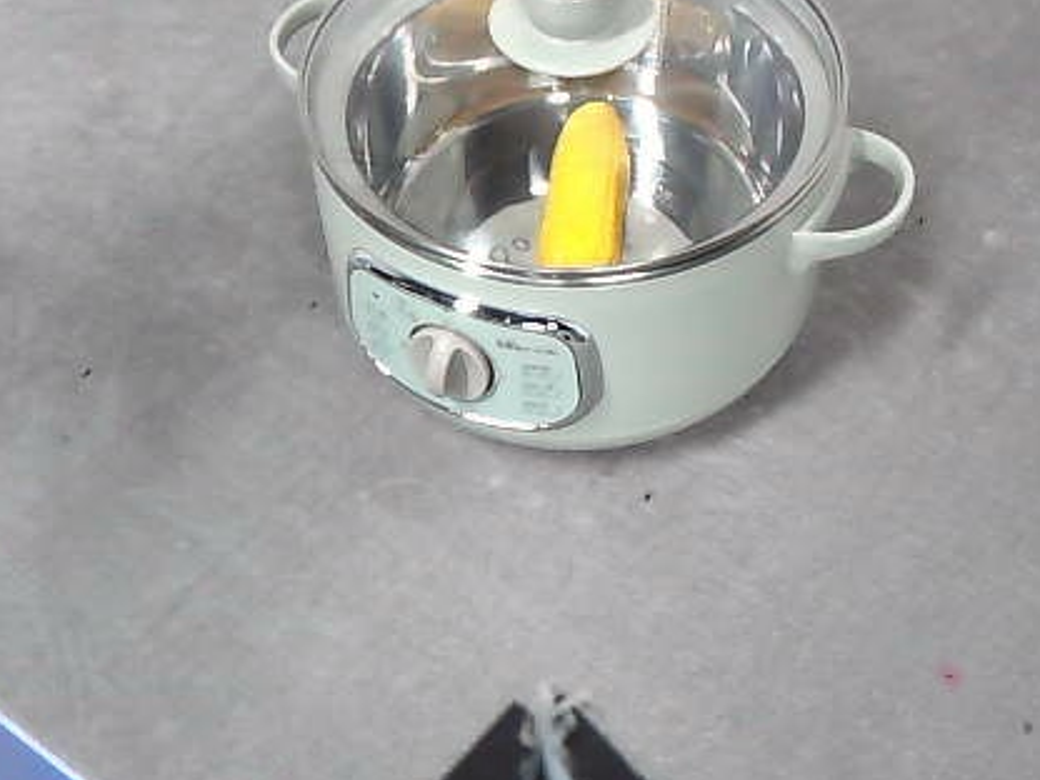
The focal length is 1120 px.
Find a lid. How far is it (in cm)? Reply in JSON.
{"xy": [451, 63], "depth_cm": 55.9}
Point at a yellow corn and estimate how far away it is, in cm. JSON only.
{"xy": [591, 171], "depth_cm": 55.4}
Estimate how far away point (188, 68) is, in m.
0.704
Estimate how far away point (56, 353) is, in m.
0.592
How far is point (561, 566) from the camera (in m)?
0.526
